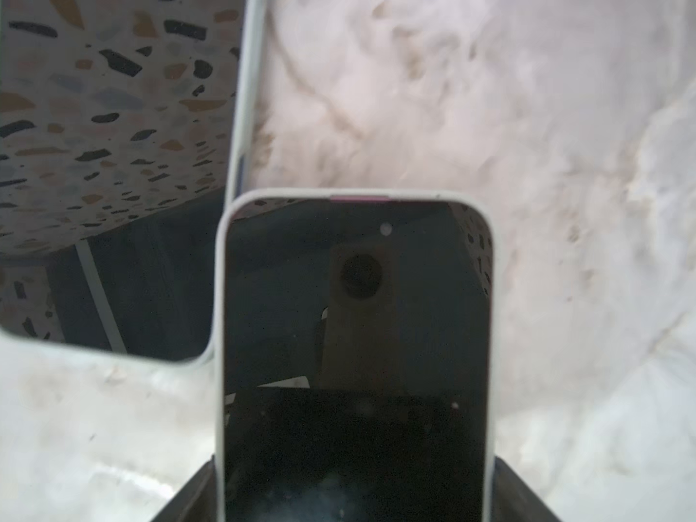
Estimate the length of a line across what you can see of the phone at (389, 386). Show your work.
Real size: about 6.9 cm
Opposite edges: (221, 386), (488, 387)
Apparent size = sqrt((488 - 221)^2 + (387 - 386)^2) = 267 px
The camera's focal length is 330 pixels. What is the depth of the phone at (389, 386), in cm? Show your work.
Depth = focal length * real size / apparent size = 330 * 6.9 / 267 = 8.5 cm
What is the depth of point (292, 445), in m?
0.085
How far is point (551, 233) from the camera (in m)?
0.107
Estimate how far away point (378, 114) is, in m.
0.103
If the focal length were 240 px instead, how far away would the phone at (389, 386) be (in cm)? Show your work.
Depth = focal length * real size / apparent size = 240 * 6.9 / 267 = 6.2 cm
